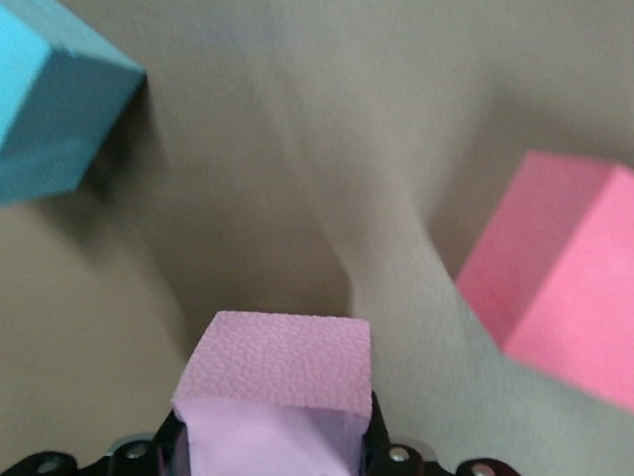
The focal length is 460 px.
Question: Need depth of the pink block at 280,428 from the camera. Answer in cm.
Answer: 12.7

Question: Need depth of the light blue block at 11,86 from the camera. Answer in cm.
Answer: 12.4

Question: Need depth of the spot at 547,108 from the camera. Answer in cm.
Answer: 17.2

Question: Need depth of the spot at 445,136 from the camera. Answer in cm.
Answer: 17.7

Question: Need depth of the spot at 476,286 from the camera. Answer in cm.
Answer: 17.0

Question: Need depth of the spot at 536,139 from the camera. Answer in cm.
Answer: 17.5

